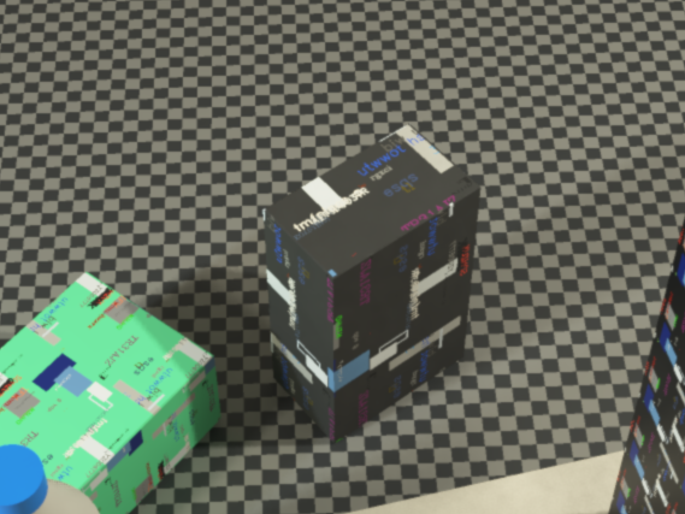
Seen from the camera, the box seen at (66, 406) lies at a depth of 33.7 inches.
The box seen at (66, 406) and the spot at (177, 401) sit about 2.3 inches from each other.
The depth of the spot at (489, 464) is 35.9 inches.
